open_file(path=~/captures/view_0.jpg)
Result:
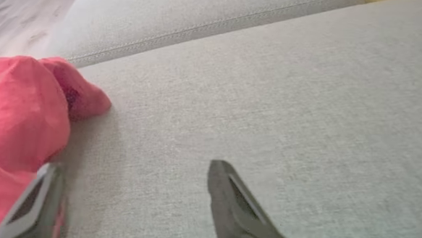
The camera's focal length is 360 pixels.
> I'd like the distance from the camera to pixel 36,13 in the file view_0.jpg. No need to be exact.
I'd say 2418 mm.
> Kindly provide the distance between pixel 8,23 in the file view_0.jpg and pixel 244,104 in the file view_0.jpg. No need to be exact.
Around 2586 mm, point to point.
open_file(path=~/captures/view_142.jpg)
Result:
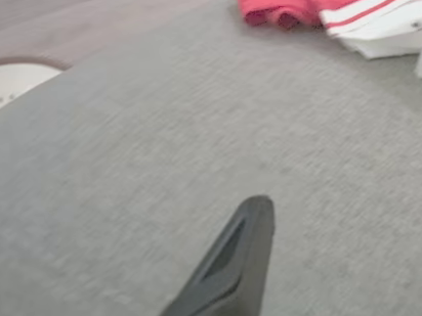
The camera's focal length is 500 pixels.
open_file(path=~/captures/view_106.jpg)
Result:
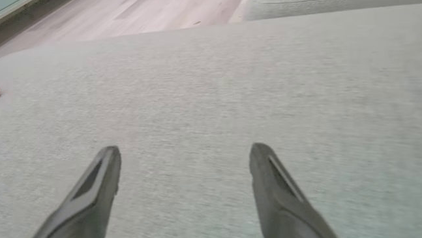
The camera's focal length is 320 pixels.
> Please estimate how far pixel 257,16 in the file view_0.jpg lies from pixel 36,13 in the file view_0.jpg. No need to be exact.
Best guess: 2335 mm.
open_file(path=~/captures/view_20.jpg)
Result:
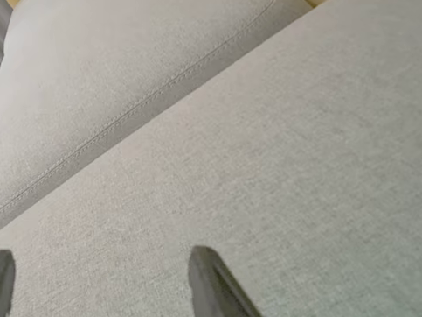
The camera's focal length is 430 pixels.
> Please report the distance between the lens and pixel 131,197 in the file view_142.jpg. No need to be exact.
That's 217 mm.
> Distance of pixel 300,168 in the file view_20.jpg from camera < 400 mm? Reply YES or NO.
YES
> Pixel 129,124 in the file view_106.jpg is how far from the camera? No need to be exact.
240 mm.
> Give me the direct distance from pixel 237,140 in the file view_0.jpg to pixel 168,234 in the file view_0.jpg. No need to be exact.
About 81 mm, straight-line.
